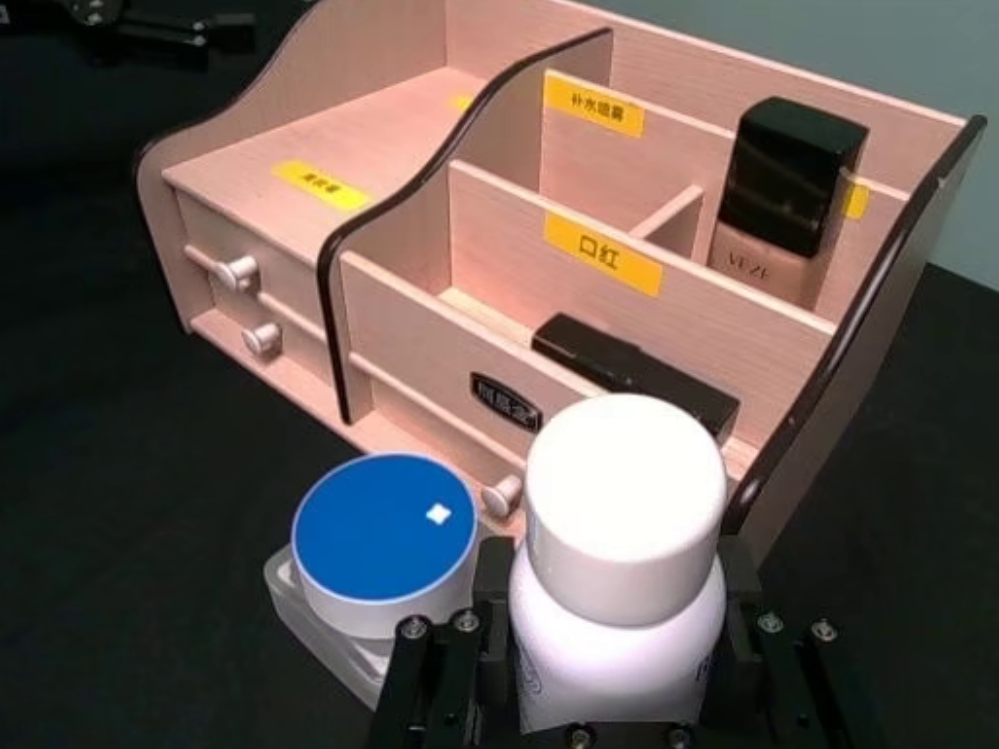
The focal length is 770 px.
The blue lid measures 53mm across.
